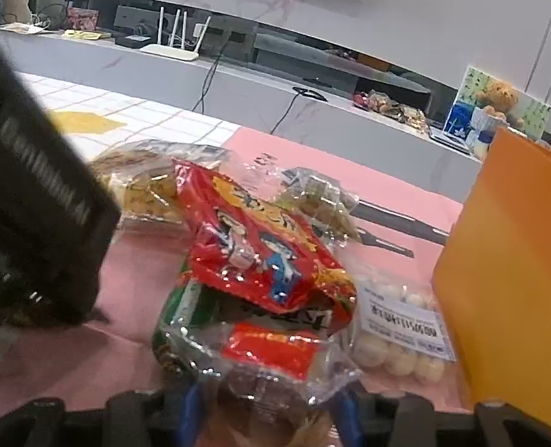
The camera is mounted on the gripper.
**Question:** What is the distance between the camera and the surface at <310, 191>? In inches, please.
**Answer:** approximately 11.6 in

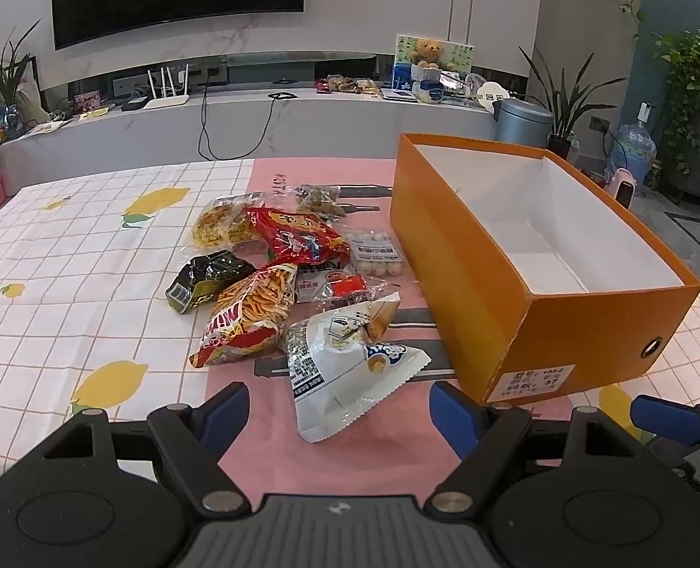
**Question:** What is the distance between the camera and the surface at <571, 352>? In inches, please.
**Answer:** approximately 9.7 in

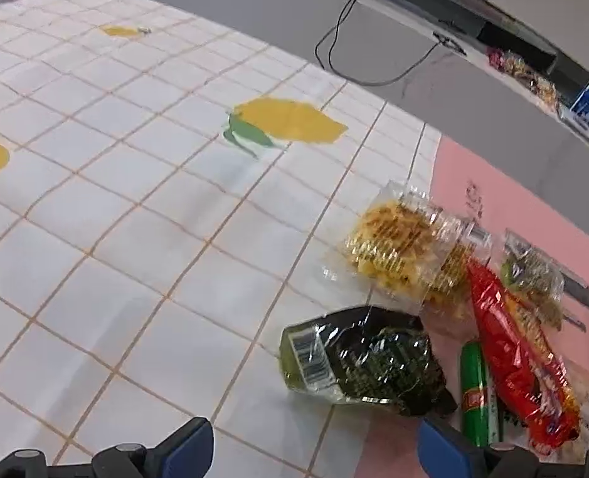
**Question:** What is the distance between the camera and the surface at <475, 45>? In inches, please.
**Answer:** approximately 60.7 in

